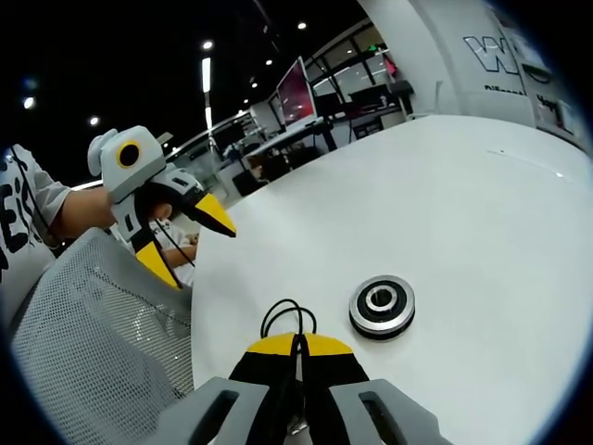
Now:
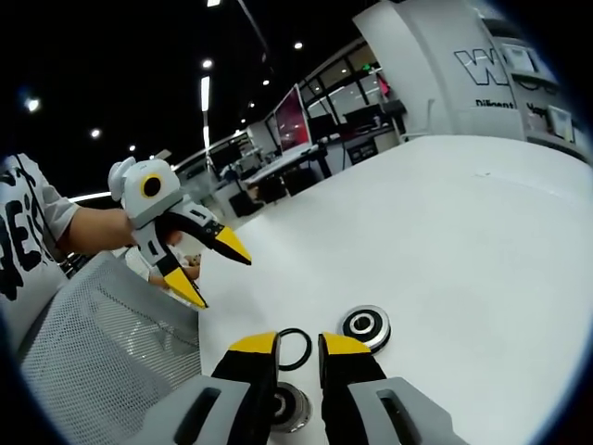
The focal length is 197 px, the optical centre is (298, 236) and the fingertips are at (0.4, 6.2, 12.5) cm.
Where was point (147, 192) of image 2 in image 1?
[124, 161]
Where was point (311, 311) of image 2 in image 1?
[318, 287]
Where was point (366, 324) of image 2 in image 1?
[386, 299]
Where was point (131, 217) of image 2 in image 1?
[109, 191]
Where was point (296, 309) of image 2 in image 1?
[300, 284]
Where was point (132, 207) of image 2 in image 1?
[110, 179]
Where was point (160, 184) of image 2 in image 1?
[138, 152]
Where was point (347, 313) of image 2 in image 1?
[362, 286]
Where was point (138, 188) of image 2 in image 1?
[114, 158]
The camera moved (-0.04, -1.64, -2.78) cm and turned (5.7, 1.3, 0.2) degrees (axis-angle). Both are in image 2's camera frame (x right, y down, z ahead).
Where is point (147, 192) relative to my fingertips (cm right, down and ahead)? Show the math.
Match in image 1: (124, 161)
Lens distortion: too large to triangulate
Depth ≈ 16.4 cm
Right of the camera ≈ -16.4 cm
Down from the camera ≈ -4.8 cm
Offset = (right, down, depth) - fingertips = (-16.4, -4.8, 16.4) - (0.4, 6.2, 12.5) = (-16.8, -11.0, 3.9) cm
Would the fingertips close on that exact spot? no
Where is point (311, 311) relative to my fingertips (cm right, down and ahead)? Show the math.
Match in image 1: (318, 287)
Lens distortion: small
Corrected for the turn = (318, 287) rotated by (-5.7, -1.3, -0.2) degrees = (314, 308)
Shift in x = 314 - 311 = 3 px, too small to triangulate
Depth ≈ 19.0 cm
Right of the camera ≈ 1.4 cm
Down from the camera ≈ 7.7 cm
Offset = (right, down, depth) - fingertips = (1.4, 7.7, 19.0) - (0.4, 6.2, 12.5) = (1.0, 1.5, 6.5) cm
Would the fingertips close on that exact spot? no
